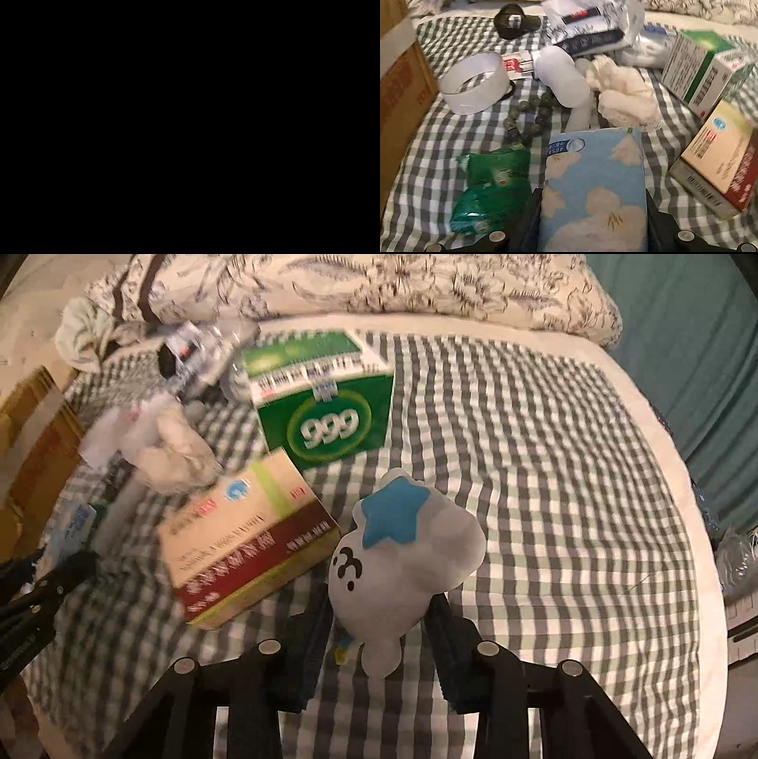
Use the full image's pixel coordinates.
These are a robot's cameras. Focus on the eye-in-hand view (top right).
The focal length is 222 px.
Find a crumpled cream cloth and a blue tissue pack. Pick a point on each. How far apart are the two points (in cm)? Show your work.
Crumpled cream cloth: pixel (624, 93), depth ≈ 20.2 cm
Blue tissue pack: pixel (593, 197), depth ≈ 9.4 cm
Offset across the image ≈ 7.4 cm
Depth offset = 20.2 − 9.4 = 10.8 cm
Distance = √(offset across the image² + depth offset²) = √(7.4² + 10.8²) = 13.1 cm
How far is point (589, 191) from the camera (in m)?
0.096
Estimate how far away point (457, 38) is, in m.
0.314
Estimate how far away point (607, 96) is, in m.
0.190
